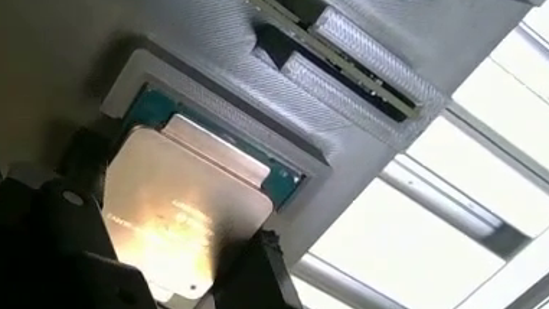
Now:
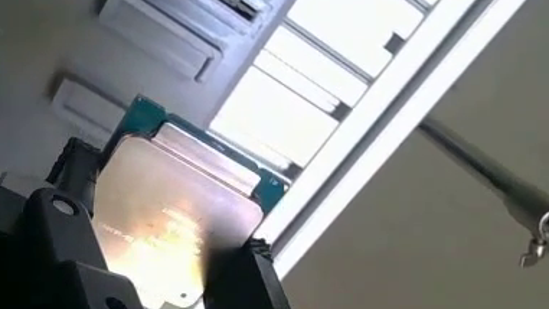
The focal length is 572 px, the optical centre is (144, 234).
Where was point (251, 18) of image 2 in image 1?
[405, 118]
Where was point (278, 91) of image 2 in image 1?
[409, 215]
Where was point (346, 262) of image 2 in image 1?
hidden
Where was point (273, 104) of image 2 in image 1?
[397, 234]
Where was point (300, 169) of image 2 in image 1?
out of view
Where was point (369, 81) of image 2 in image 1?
out of view
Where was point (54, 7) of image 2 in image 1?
[19, 81]
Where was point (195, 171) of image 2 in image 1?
moved
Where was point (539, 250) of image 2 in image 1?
out of view
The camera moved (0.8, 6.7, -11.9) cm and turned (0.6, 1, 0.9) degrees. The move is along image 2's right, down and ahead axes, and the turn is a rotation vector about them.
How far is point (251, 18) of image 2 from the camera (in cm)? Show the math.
Same point in image 1: (405, 118)
Lens distortion: small
Corrected for the turn = (405, 118) rotated by (-0.6, -1, -0.9) degrees = (391, 121)
Parallax in x = 391 - 251 = 140 px
Pixels from centre = 391 - 144 = 247 px
Depth = (focal length * move right - pixels from centre * move ahead) / parallax = (572 * 0.8 - 247 * (-11.9)) / 140 = (457.6 - (-2939.3)) / 140 = 3396.9 / 140 = 24.3 cm
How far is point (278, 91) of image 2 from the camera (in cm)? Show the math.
Same point in image 1: (409, 215)
Lens distortion: small
Corrected for the turn = (409, 215) rotated by (-0.6, -1, -0.9) degrees = (397, 217)
Parallax in y = 217 - 91 = 126 px
Pixels from centre = 217 - 234 = -17 px
Depth = (focal length * move down - pixels from centre * move ahead) / parallax = (572 * 6.7 - (-17) * (-11.9)) / 126 = (3832.4 - 202.3) / 126 = 3630.1 / 126 = 28.8 cm
